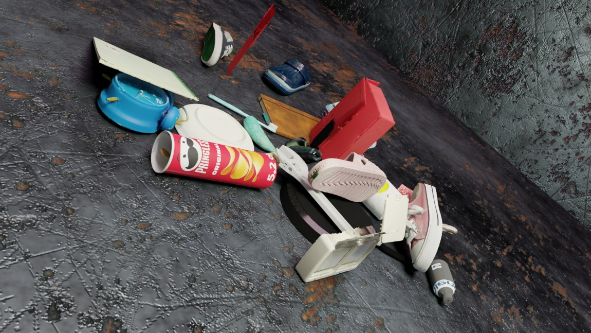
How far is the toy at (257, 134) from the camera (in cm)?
106.0
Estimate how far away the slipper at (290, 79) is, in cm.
144.9
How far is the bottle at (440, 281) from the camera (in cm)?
100.5
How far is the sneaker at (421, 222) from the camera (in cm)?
104.1
